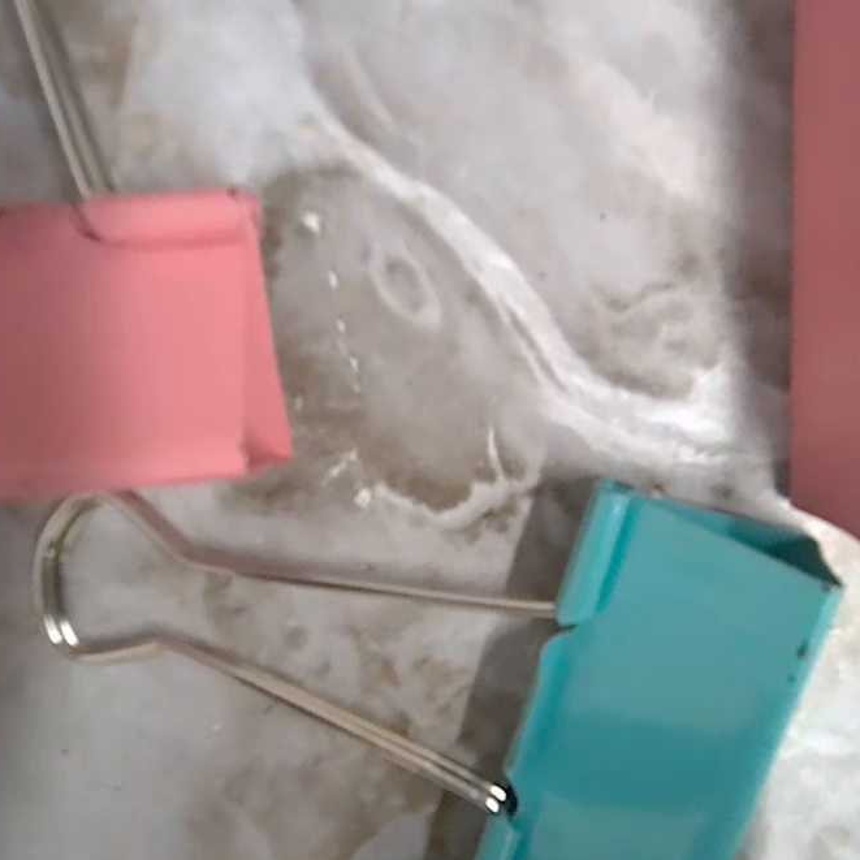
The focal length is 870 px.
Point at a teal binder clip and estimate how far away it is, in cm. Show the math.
Location: (692, 610)
Opposite edges: (52, 515), (756, 798)
Apparent size = sqrt((756 - 52)**2 + (798 - 515)**2) = 759 px
Real size ~ 7.9 cm
Depth = focal length * real size / apparent size = 870 * 7.9 / 759 = 9.1 cm
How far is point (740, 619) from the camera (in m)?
0.086
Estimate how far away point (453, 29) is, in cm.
8.3
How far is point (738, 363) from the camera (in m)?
0.093
